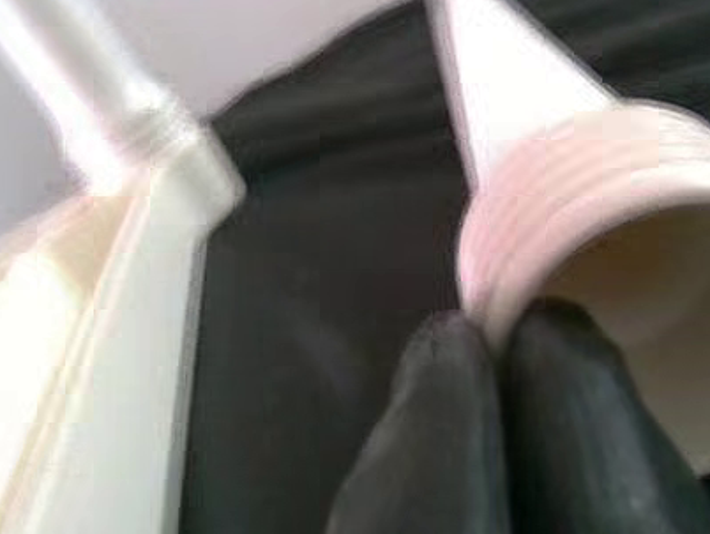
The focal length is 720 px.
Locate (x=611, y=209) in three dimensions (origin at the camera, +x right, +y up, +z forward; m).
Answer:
(0.030, 0.007, 0.079)

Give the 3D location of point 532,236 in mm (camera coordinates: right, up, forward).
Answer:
(21, 4, 83)

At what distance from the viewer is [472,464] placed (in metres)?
0.061

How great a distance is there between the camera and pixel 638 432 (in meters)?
0.060

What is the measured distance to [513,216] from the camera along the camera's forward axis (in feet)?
0.297

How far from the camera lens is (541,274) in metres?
0.082

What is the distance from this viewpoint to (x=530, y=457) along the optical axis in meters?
0.065

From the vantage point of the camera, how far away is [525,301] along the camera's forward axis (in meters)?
0.082

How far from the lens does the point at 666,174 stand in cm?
7.9

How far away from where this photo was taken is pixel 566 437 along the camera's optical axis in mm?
62

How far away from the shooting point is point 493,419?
6.6 cm
